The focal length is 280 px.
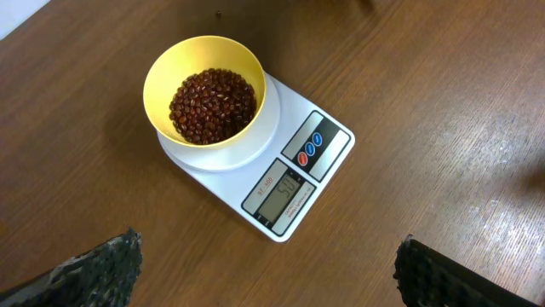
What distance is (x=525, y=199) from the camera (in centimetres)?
31.8

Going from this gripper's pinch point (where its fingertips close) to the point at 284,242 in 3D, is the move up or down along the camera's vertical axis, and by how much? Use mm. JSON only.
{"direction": "down", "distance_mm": 65}

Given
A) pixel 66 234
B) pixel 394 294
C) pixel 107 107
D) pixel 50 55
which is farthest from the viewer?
pixel 50 55

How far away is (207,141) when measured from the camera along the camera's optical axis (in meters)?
0.292

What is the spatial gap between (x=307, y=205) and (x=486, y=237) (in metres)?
0.205

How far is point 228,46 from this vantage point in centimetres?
28.8

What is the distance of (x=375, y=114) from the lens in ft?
1.148

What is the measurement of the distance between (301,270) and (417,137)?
0.698 ft

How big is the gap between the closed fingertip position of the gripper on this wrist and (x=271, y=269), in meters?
0.224

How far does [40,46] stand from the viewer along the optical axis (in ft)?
1.275

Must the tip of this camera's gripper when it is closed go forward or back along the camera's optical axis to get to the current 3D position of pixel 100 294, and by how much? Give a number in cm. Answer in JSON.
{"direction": "back", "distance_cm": 2.0}

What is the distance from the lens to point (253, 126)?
303 mm

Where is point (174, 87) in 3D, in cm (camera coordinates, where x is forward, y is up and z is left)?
(30.5, 7.4, 10.9)

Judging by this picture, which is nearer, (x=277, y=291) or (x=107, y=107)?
(x=277, y=291)

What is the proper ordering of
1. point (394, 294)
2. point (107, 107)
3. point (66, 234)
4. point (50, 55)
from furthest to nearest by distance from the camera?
point (50, 55), point (107, 107), point (66, 234), point (394, 294)

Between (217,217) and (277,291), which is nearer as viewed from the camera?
(277,291)

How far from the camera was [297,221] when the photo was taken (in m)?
0.299

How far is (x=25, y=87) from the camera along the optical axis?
37.0cm

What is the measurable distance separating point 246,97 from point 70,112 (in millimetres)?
242

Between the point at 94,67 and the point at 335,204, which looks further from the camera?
the point at 94,67

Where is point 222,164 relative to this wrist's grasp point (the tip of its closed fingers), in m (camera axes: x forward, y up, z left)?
(0.202, 0.023, 0.053)

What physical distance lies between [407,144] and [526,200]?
0.481 ft

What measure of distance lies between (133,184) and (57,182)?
94mm

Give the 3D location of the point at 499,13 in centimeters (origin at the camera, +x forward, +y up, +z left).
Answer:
(39.2, 20.2, -32.4)

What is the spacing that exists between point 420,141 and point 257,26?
10.53 inches

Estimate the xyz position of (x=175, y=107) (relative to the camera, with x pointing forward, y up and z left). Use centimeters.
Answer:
(30.2, 5.1, 10.6)

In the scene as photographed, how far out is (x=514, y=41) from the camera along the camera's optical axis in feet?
1.243
